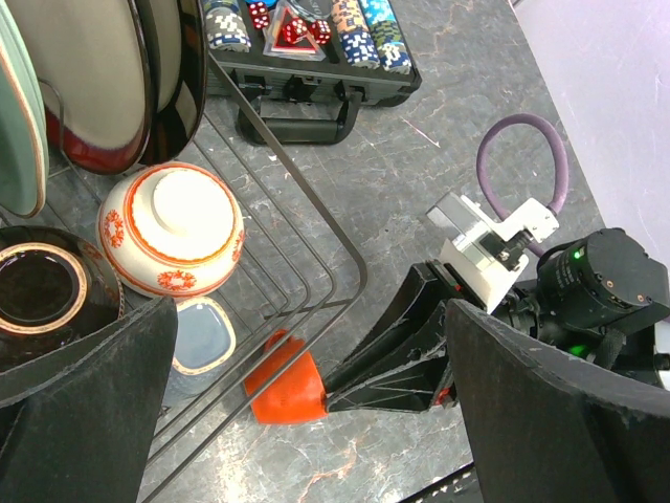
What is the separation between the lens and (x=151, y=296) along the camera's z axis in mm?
331

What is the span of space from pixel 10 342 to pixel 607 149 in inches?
34.83

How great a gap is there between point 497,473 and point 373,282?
1.222 feet

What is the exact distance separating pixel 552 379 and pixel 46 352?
260 mm

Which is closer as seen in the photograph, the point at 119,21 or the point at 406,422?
the point at 119,21

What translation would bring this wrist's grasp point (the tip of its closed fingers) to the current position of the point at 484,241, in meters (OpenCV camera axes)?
(0.097, -0.025, 0.126)

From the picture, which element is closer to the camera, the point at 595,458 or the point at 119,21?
the point at 595,458

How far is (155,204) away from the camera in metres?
0.299

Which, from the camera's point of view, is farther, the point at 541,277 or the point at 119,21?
the point at 541,277

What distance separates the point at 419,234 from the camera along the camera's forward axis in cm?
53.9

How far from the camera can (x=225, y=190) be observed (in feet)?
1.153

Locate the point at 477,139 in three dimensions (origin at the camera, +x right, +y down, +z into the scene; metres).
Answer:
(0.207, -0.162, 0.663)

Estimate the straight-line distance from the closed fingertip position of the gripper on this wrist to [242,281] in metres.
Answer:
0.264

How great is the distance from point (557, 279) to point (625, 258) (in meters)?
0.046

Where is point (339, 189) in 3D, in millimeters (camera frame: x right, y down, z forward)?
(4, -68, 496)

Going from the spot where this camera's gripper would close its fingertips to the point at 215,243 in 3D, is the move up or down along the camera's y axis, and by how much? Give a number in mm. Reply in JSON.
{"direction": "up", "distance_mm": 25}

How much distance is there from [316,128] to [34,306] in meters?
0.319

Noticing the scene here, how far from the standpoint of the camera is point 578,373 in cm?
8.8

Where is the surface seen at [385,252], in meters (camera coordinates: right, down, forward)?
(0.055, 0.001, 0.502)

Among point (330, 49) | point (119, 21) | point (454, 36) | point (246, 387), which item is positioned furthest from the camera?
point (454, 36)

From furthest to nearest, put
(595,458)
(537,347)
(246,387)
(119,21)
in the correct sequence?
(246,387)
(119,21)
(537,347)
(595,458)

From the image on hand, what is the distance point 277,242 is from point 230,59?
17.0 cm

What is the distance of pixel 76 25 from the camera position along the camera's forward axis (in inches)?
10.41

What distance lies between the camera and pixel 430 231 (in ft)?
1.803

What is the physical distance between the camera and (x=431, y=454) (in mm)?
448

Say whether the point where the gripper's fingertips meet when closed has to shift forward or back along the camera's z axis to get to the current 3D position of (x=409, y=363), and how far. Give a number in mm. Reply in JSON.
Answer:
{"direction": "forward", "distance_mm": 164}

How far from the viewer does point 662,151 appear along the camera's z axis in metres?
0.733
